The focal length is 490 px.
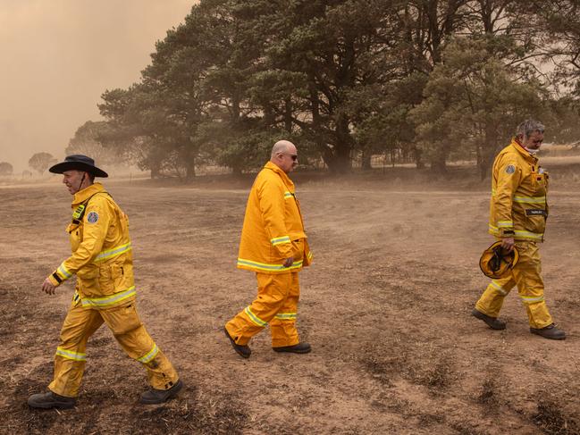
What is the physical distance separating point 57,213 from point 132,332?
14386mm

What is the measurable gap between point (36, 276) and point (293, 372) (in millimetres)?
5678

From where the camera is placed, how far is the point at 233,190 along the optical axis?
26531mm

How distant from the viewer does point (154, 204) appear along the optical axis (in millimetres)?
18531

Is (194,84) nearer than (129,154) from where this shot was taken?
Yes

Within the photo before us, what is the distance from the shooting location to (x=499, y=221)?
482cm

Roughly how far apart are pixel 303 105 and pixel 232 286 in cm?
2412

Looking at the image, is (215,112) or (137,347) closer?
(137,347)

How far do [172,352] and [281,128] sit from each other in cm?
2476

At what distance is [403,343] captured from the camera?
4.87 m

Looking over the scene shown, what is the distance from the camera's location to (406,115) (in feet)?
78.9

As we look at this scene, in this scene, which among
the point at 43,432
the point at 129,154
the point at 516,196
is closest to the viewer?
the point at 43,432

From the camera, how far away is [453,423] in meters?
3.32

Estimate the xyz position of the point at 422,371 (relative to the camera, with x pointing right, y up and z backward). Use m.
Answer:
(1.13, -1.32, -4.18)

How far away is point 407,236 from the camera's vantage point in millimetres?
11438

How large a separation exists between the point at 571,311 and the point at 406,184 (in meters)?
19.5

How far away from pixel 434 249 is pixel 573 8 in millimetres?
17810

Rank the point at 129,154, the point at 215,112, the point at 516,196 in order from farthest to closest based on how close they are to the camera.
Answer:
the point at 129,154
the point at 215,112
the point at 516,196

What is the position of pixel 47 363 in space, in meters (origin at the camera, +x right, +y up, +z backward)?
(-2.22, -1.33, -4.46)

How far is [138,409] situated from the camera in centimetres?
358

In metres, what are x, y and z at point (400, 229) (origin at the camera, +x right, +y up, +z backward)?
(2.80, -0.29, -12.30)

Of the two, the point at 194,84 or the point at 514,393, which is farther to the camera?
the point at 194,84

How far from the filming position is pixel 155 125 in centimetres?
3509
